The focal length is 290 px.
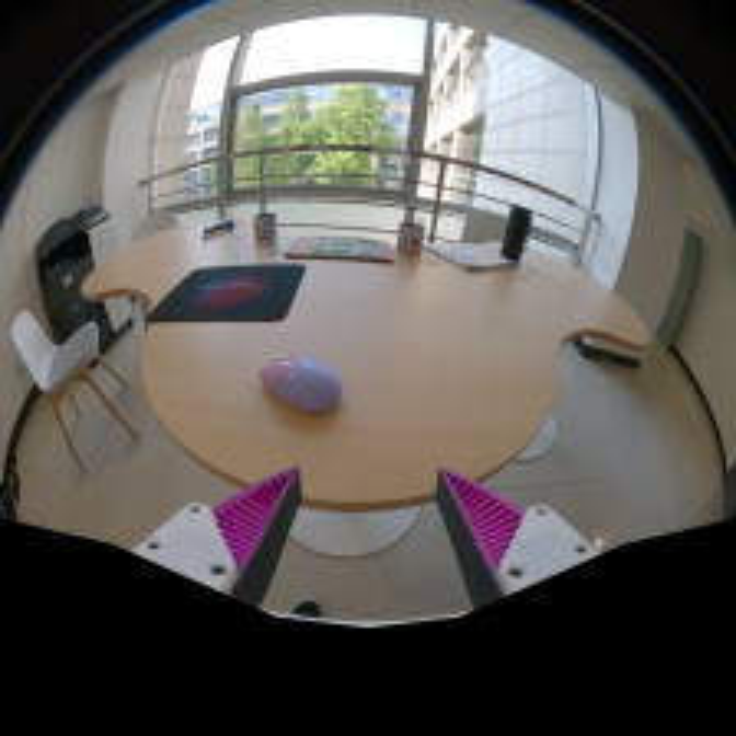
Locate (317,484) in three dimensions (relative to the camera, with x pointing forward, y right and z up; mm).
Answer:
(240, -46, -105)

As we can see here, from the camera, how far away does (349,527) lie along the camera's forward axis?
0.878 m

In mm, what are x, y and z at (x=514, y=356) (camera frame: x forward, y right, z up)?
(424, 236, 17)

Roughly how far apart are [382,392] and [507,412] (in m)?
0.160

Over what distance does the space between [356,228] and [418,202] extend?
506 mm

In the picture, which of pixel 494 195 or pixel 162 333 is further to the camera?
pixel 494 195

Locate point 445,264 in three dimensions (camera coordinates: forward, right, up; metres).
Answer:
(0.725, 0.207, 0.277)

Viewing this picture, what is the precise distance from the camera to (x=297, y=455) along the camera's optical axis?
26.2cm

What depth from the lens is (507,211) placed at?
70.63 inches

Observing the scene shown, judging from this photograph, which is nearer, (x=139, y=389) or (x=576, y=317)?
(x=576, y=317)

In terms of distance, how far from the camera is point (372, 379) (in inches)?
13.92

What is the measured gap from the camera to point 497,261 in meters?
0.805

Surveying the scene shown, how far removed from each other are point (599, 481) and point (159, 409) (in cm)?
170.5

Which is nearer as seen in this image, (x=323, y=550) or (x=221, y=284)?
(x=221, y=284)

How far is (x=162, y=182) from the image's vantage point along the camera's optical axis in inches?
66.52

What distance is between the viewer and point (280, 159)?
165.0 cm

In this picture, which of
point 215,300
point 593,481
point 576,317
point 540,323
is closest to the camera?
point 215,300

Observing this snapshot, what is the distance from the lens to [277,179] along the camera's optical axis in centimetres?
177.6

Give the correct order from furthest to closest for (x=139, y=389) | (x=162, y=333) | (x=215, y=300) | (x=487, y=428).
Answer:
1. (x=139, y=389)
2. (x=215, y=300)
3. (x=162, y=333)
4. (x=487, y=428)

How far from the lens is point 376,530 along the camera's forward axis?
2.875 ft

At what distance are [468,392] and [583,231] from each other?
7.950 feet

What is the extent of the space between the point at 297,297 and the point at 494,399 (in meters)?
0.373

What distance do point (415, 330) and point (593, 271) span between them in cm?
228.8
